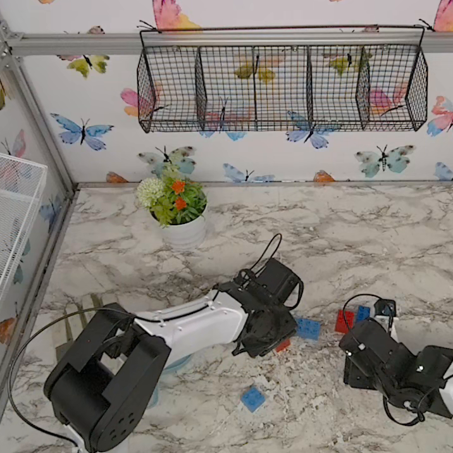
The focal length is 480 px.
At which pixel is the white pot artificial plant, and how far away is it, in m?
(180, 207), 0.992 m
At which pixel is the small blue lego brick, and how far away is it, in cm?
(253, 398), 87.2 cm
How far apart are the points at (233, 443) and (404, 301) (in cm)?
45.3
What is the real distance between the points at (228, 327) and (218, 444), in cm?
32.3
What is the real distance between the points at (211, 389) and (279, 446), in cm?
16.2
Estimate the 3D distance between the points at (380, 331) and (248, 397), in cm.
32.9
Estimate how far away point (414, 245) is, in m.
1.112
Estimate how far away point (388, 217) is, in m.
1.167
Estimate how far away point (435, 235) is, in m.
1.133
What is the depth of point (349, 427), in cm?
85.4
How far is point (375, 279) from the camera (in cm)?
105.4
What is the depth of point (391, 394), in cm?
64.3
